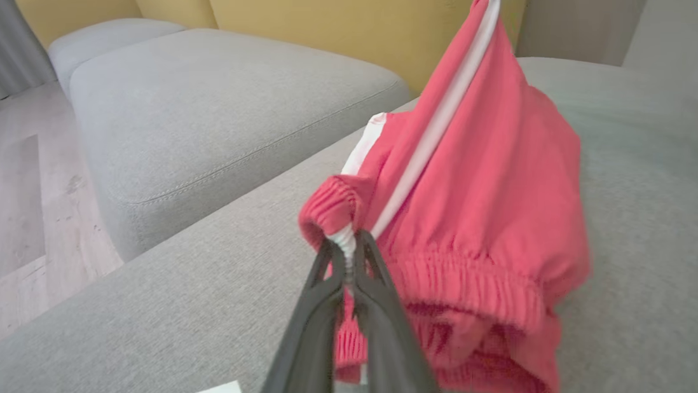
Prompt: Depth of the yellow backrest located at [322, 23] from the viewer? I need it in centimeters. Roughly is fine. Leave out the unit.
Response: 81

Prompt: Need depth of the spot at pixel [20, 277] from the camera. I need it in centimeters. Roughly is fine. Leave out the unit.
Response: 77

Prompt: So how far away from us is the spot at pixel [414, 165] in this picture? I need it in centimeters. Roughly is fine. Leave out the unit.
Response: 14

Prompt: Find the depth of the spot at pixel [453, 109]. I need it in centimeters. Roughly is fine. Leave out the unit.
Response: 16

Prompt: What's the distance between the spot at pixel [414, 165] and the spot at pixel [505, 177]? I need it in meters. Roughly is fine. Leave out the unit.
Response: 0.05

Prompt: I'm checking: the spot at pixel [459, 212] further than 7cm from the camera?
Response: Yes.

